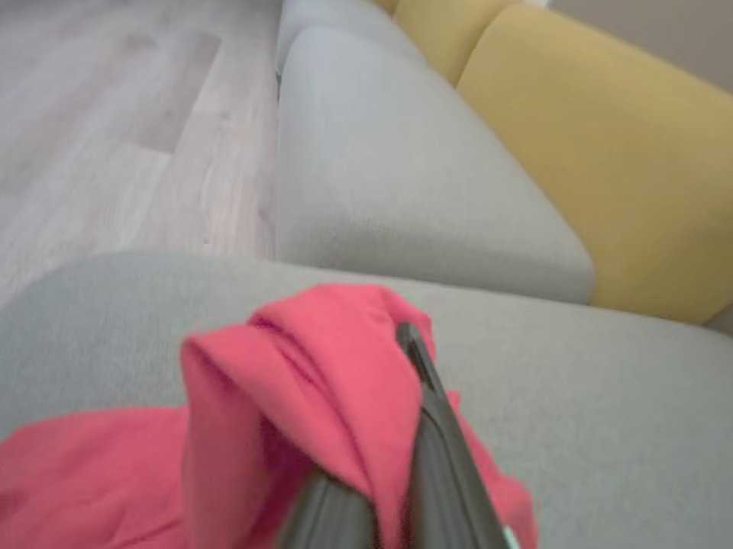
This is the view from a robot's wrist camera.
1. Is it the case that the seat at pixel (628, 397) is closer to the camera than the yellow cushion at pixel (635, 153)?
Yep.
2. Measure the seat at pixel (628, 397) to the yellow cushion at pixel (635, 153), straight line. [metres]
Roughly 0.500 metres in a straight line.
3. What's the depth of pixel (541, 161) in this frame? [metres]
0.900 metres, roughly.
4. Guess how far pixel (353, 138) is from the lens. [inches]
27.9 inches or so.
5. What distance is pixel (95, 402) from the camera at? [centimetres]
Estimated at 24.2 centimetres.
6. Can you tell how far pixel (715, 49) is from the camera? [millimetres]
Close to 814 millimetres.
